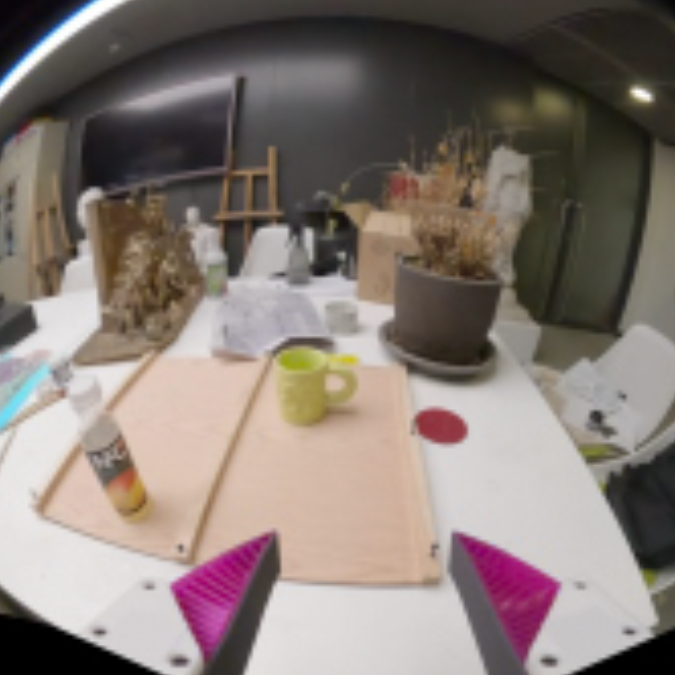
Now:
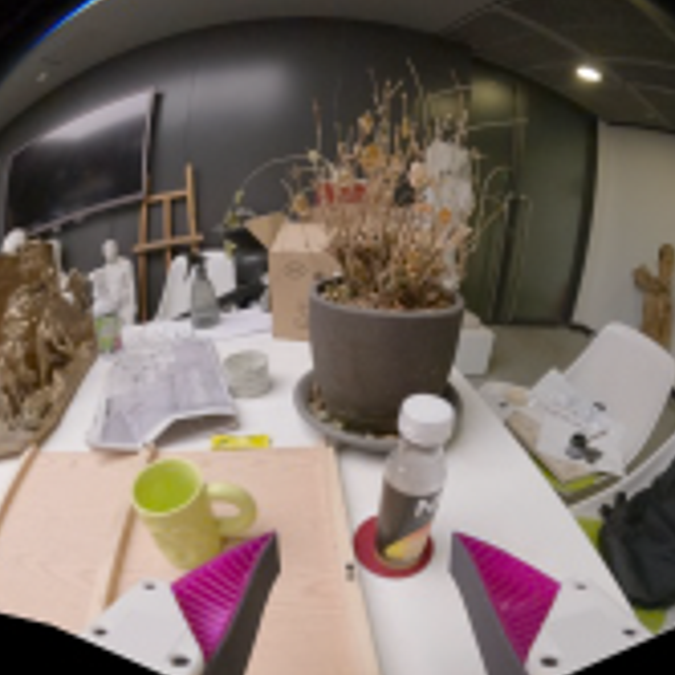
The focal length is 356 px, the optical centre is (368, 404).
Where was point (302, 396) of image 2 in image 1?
[384, 334]
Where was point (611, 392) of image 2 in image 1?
[633, 384]
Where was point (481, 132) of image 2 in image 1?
[544, 138]
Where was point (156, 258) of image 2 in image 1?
[235, 227]
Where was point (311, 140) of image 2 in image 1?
[387, 135]
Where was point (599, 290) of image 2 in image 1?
[646, 303]
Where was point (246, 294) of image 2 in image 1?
[320, 268]
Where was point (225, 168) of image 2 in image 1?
[306, 153]
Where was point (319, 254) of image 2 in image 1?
[400, 237]
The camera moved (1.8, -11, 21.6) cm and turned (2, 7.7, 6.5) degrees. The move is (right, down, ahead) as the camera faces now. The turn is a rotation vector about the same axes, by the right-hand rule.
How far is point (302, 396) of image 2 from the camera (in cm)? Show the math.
In image 1: (384, 334)
Lens distortion: small
Without the rotation = (384, 334) rotated by (-2, -7.7, -6.5) degrees = (329, 348)
Disparity in y = 348 - 396 = -48 px
Pixels from centre = 348 - 404 = -56 px
Depth = (focal length * move down - pixels from centre * move ahead) / disparity = (356 * (-11) - (-56) * 21.6) / (-48) = (-3916 - (-1209.6)) / (-48) = -2706.4 / (-48) = 56.4 cm
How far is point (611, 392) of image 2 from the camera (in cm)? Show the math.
In image 1: (633, 384)
Lens distortion: too large to triangulate
Depth by eye ~ 106.1 cm
